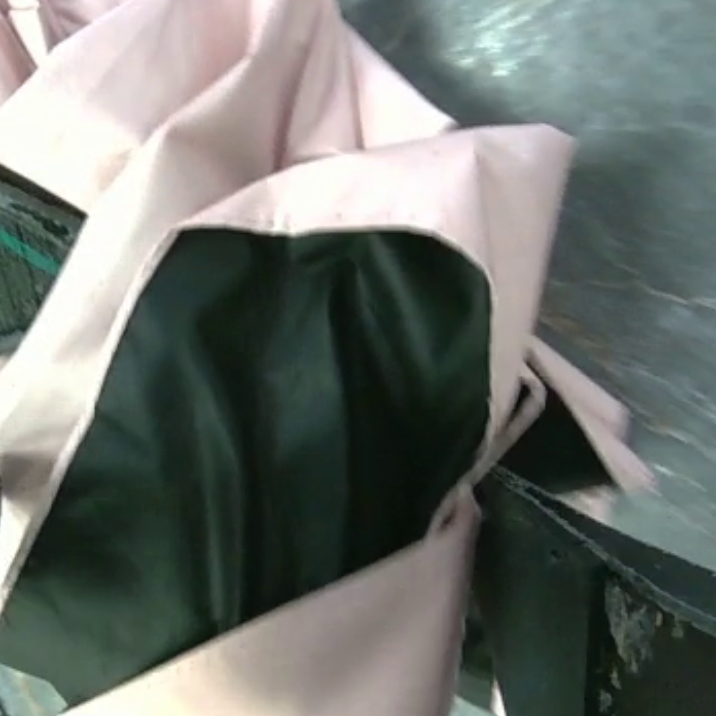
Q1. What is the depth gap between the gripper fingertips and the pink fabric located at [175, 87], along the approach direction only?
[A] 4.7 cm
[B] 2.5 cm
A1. [A] 4.7 cm

